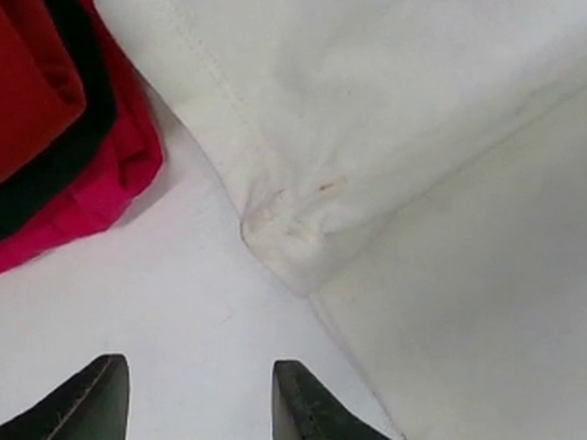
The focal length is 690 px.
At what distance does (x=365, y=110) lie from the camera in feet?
0.718

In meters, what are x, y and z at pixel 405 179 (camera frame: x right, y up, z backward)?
(0.034, 0.012, -0.219)

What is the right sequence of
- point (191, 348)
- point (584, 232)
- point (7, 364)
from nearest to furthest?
1. point (584, 232)
2. point (191, 348)
3. point (7, 364)

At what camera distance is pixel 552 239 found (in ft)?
0.687

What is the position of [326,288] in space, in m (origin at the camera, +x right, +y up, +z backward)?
(0.011, -0.024, -0.235)

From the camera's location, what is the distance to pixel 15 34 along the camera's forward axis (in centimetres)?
17.4

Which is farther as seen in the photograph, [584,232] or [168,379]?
[168,379]

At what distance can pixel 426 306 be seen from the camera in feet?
0.739

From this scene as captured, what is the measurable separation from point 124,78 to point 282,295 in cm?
9.2

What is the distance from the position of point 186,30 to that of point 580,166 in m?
0.123

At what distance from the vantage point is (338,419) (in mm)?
105

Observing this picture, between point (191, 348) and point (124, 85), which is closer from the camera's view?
point (124, 85)

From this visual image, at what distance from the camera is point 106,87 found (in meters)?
0.213

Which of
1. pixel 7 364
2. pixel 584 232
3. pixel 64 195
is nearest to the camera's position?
pixel 584 232

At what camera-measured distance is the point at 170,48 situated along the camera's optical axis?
0.725 ft

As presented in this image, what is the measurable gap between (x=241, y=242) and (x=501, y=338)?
91 mm

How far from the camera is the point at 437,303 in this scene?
0.224 meters

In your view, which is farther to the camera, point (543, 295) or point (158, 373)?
point (158, 373)

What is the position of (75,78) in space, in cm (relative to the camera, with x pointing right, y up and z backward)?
(-5.8, 3.8, -18.4)

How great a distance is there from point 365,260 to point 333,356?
36 millimetres

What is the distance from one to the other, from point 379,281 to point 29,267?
0.144 meters

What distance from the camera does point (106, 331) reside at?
0.269 meters

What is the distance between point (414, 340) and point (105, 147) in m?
0.118
